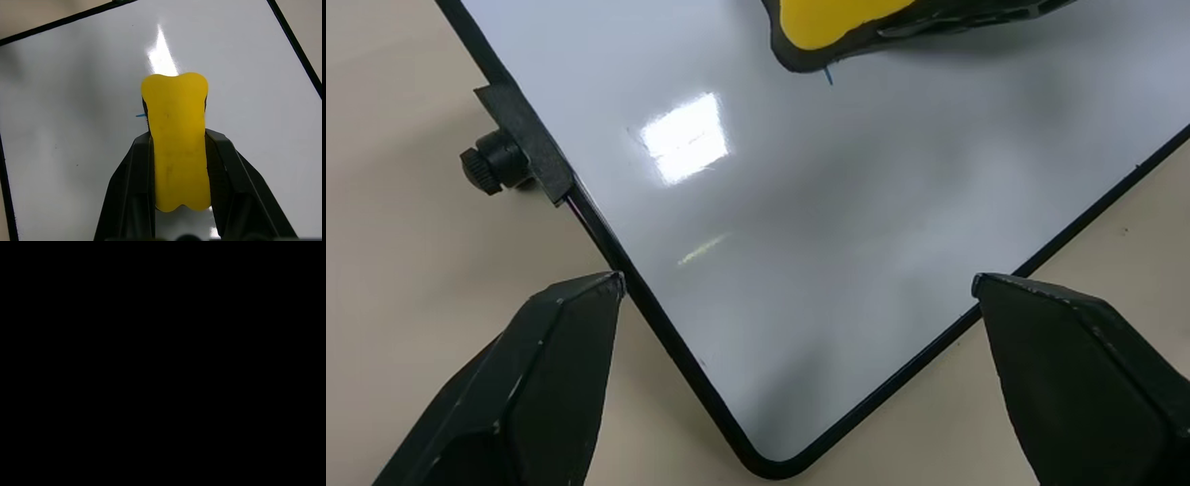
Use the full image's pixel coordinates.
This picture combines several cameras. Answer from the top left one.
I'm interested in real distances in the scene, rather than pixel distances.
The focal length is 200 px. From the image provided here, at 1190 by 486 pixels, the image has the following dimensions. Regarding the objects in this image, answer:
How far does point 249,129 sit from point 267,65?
0.05m

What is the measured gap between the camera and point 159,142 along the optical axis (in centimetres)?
8.9

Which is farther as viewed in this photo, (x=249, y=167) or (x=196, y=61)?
(x=196, y=61)

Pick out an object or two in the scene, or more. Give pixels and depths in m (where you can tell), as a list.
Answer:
- tiny blue stroke (141, 115)
- yellow eraser (176, 115): 0.094 m

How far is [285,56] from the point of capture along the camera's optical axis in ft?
0.44

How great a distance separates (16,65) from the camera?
13.0 cm

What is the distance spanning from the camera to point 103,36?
0.13m

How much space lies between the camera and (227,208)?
6.6 centimetres

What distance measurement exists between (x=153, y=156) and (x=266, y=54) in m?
0.11

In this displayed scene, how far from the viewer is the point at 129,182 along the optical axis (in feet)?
0.21

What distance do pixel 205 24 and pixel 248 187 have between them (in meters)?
0.11

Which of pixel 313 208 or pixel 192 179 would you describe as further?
pixel 313 208

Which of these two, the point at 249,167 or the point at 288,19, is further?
the point at 288,19

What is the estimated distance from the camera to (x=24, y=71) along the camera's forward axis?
0.423 ft

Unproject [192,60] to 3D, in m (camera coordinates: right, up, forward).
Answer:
(0.023, 0.040, 0.132)

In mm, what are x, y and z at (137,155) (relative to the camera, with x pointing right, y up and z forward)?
(-8, -14, 76)

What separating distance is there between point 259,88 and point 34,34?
6.11 inches

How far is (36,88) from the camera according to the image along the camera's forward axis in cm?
12.7
